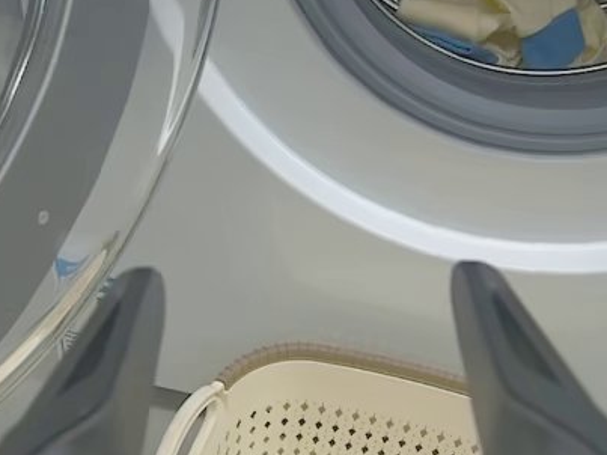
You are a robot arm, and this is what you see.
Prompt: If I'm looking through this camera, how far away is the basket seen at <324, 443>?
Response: 506 mm

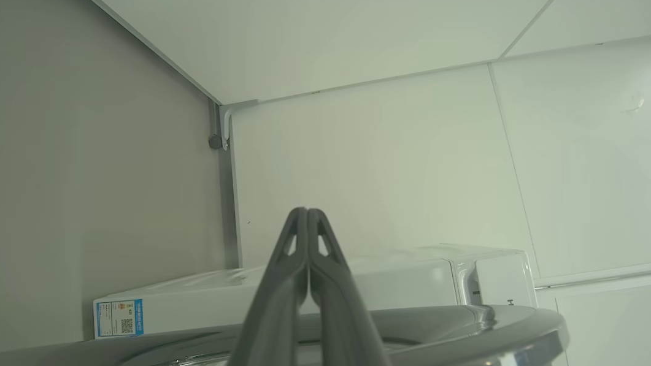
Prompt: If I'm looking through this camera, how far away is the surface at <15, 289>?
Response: 375 mm

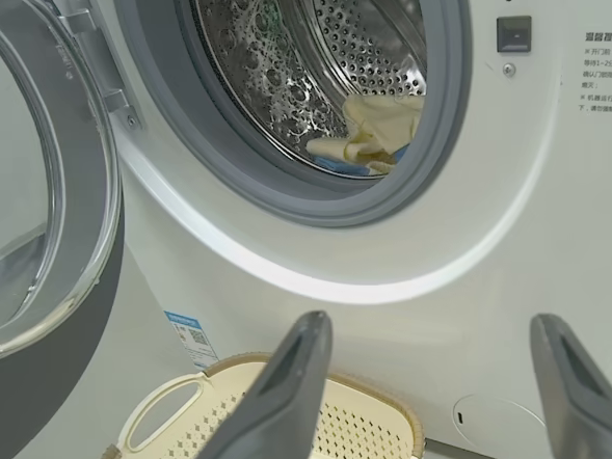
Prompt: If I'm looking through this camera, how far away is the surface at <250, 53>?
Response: 580 mm

